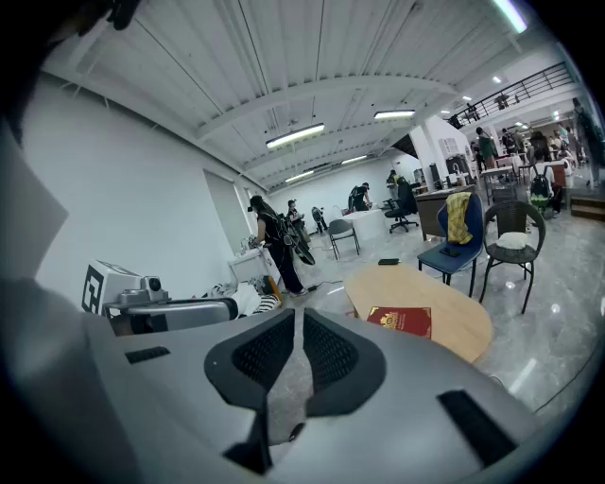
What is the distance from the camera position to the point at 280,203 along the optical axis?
4863 mm

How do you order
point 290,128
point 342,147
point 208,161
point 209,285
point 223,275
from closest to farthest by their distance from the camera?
1. point 209,285
2. point 223,275
3. point 208,161
4. point 290,128
5. point 342,147

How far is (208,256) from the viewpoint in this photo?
1.53 m

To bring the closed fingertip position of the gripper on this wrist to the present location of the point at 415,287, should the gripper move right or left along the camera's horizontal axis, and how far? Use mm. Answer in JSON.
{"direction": "right", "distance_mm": 635}

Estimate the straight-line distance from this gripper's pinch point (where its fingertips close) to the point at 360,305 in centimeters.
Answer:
76.6

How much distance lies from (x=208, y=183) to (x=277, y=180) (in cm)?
283.2

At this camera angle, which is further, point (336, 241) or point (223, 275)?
point (336, 241)

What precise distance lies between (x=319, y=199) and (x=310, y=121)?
2.54 metres

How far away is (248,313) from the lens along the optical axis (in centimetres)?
110.4

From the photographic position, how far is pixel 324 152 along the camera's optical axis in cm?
439.1

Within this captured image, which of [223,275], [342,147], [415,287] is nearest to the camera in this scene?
[415,287]

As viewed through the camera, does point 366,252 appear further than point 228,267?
Yes

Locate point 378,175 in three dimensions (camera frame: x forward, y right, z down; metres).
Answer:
(4.502, 2.699, -2.317)

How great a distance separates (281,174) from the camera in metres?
4.67

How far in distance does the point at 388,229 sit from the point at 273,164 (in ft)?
12.32

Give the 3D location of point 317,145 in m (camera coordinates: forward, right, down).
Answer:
(3.706, 0.411, -2.774)

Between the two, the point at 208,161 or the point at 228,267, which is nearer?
the point at 228,267

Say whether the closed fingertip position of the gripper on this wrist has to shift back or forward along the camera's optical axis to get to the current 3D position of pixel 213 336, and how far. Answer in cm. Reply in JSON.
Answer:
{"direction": "back", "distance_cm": 6.1}

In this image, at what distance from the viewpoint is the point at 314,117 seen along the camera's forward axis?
7.917ft

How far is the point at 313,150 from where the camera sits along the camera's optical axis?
4.02 metres

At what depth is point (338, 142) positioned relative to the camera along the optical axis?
3835 millimetres

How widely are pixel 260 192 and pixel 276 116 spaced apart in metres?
2.86

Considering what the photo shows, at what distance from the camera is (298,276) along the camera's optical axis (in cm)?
198.3

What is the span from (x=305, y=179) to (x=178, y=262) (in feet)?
14.75

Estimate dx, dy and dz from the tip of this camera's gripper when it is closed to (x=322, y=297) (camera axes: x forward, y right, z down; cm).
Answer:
(160.4, 25.5, 66.6)

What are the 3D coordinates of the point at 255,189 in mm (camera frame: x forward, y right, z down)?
(4549, -1600, -1712)

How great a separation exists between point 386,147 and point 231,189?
534.1 centimetres
